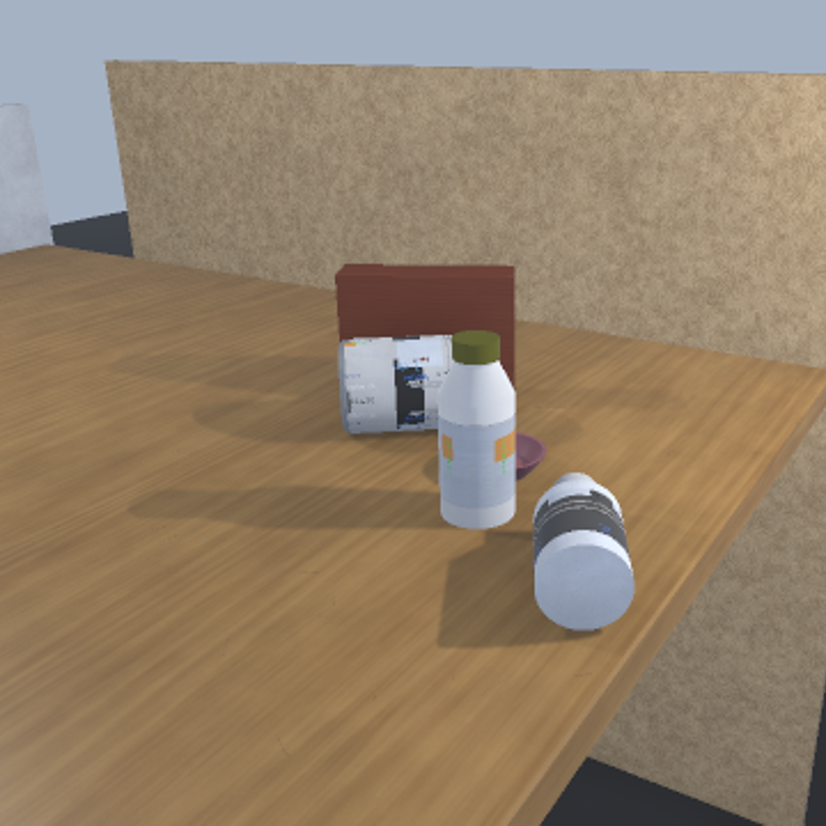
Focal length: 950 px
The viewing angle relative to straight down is 68 degrees.
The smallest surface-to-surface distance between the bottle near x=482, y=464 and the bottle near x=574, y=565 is 1 inch.
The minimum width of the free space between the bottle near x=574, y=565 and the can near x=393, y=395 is 6 inches.
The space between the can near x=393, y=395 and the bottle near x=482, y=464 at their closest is 3 inches.
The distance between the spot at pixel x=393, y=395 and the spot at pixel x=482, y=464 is 6 inches.
